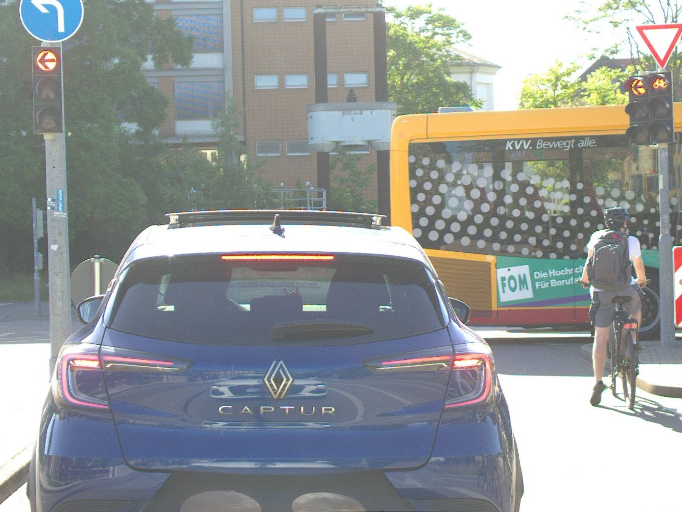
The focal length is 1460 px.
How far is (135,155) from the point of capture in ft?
206

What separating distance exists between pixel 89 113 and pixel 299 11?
2838 cm

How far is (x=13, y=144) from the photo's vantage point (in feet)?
171

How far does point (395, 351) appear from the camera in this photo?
4962mm

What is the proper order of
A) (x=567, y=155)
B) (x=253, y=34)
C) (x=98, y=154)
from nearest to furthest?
1. (x=567, y=155)
2. (x=98, y=154)
3. (x=253, y=34)

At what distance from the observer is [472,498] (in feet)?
16.1

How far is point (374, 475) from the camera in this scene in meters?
4.86

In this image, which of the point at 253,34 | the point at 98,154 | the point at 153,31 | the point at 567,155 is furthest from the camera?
the point at 253,34

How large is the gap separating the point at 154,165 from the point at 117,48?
8068 millimetres

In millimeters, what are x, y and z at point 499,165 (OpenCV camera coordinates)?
(2365, -1348, 21862)

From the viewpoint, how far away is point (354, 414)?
4899 mm

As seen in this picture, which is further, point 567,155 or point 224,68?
point 224,68

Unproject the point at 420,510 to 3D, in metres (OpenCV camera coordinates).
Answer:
(0.27, 0.84, 4.87)

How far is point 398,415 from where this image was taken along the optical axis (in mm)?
4867

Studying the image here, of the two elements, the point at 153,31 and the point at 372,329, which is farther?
the point at 153,31

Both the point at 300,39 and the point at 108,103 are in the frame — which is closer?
the point at 108,103

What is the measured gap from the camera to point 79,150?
52.2 meters

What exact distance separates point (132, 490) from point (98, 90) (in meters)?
49.9

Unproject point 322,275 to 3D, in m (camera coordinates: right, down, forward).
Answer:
(-0.07, 0.07, 5.27)

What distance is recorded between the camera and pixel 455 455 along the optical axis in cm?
494

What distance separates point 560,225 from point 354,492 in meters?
14.8

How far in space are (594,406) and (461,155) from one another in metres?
9.29

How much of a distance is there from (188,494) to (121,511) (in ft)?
0.76
